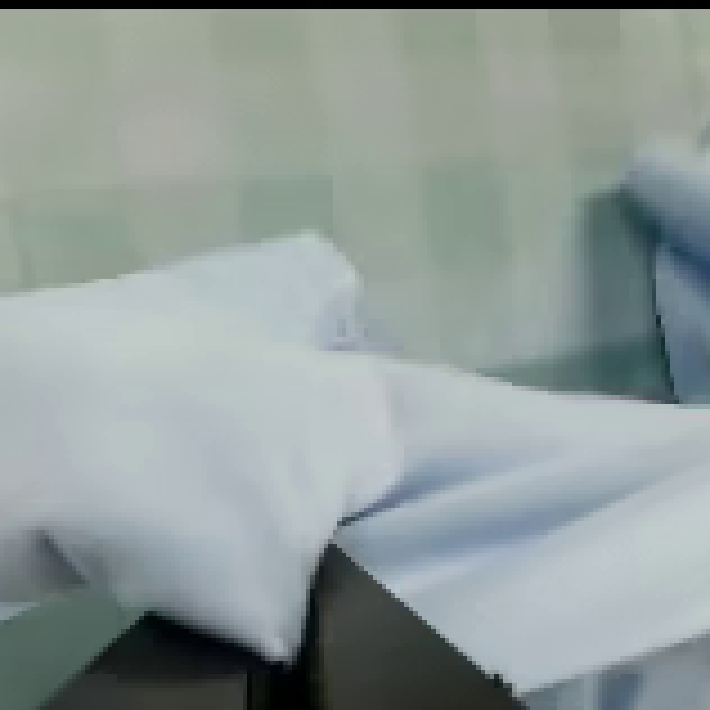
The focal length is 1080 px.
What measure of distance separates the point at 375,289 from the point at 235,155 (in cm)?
7.0

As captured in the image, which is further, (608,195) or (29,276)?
(608,195)

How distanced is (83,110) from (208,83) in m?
0.045

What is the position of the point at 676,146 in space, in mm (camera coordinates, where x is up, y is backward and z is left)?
(89, -473, -137)

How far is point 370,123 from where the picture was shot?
39.2cm

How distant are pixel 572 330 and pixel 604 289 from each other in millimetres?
24

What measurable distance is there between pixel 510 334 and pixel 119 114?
0.171 meters

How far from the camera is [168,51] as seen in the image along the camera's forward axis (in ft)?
1.156

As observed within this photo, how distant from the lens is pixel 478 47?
41.8 centimetres

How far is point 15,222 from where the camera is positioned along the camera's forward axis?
32.3cm

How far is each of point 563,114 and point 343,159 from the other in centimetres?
10.6

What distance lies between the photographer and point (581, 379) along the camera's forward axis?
44.2cm

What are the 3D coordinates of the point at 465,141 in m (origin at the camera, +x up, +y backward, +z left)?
(0.081, -0.415, -0.041)

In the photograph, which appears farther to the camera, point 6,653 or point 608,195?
point 608,195

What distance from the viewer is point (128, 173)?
0.343 metres

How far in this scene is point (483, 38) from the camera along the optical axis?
41.9cm

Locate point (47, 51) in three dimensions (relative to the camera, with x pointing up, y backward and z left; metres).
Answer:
(0.093, -0.331, 0.094)

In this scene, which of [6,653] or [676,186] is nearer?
[6,653]

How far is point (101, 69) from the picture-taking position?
34.0cm

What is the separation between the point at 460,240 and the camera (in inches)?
16.23

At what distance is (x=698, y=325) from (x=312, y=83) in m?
0.189
